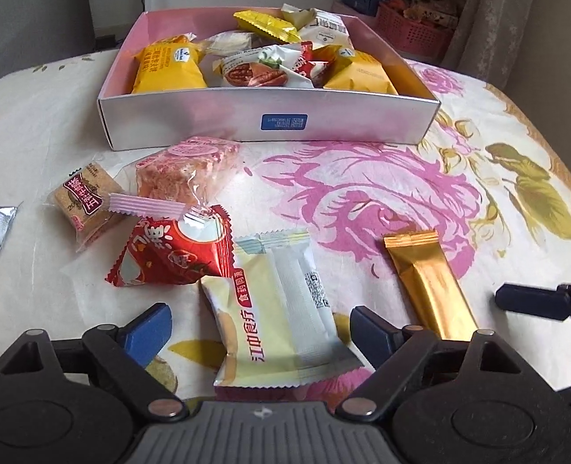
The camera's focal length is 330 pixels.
1. Which is at less depth: the pink box at pixel (193, 115) or the brown biscuit pack at pixel (87, 199)?
The brown biscuit pack.
2. Say the depth of the gold bar at pixel (432, 288).
About 0.168 m.
3. Which has the larger distance to the camera, the pink basket at pixel (414, 32) or the red pack at pixel (175, 253)?
The pink basket.
4. So how far away from us is the surface at (306, 33) in this picture?
About 0.283 m.
5. Pick the farther one: the surface at (198, 90) or the pink rice-cake pack at pixel (185, 173).
The surface at (198, 90).
